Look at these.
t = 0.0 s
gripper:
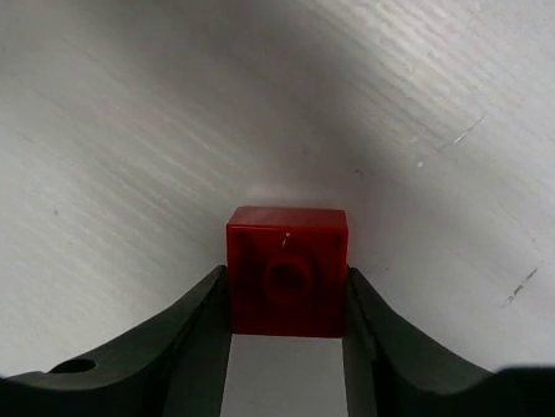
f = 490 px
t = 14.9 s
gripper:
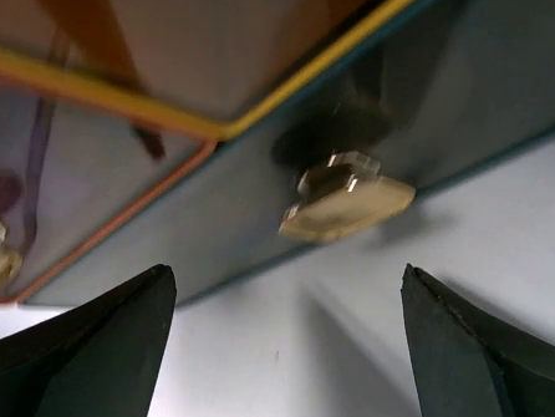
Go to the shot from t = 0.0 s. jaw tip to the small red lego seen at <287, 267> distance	1.8 centimeters
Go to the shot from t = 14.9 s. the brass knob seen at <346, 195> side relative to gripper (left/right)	right
